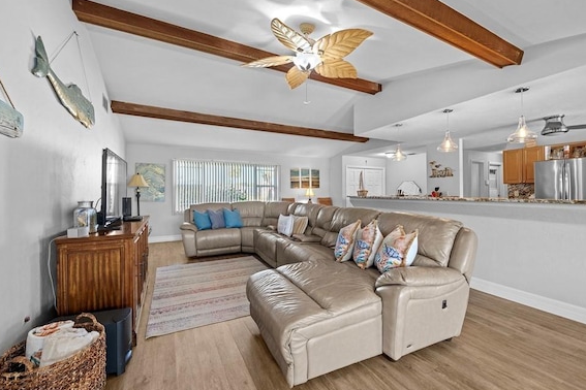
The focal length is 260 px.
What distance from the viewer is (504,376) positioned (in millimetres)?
1692

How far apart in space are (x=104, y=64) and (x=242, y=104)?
216cm

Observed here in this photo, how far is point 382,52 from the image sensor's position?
3.09 meters

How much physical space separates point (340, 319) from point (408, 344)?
60 cm

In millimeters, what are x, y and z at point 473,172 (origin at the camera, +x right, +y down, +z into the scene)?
(4493, -563, 6385)

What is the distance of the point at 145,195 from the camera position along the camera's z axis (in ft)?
19.8

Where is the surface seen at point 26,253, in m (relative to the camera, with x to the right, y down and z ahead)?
(-1.61, 0.35, 1.55)

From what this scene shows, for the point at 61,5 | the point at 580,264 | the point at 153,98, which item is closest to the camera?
the point at 61,5

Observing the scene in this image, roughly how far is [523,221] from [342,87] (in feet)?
9.50

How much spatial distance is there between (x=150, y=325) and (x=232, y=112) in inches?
159

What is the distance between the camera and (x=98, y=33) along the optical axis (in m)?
2.91

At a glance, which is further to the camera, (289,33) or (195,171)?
(195,171)

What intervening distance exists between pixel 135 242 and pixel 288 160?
598 centimetres

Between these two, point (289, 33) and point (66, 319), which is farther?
point (289, 33)

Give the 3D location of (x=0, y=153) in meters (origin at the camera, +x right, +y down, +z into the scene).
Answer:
(-1.48, -0.21, 1.29)

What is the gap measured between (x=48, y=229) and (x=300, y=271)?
1.90 meters

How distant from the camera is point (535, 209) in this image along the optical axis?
2670 millimetres

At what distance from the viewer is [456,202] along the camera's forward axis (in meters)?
3.37

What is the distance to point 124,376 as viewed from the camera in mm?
1709

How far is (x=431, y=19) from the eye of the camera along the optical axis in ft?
6.54

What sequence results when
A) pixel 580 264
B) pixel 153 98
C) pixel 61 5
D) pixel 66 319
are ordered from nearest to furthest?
pixel 66 319 → pixel 61 5 → pixel 580 264 → pixel 153 98

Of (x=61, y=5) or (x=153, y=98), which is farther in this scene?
(x=153, y=98)

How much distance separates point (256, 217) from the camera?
5.44m
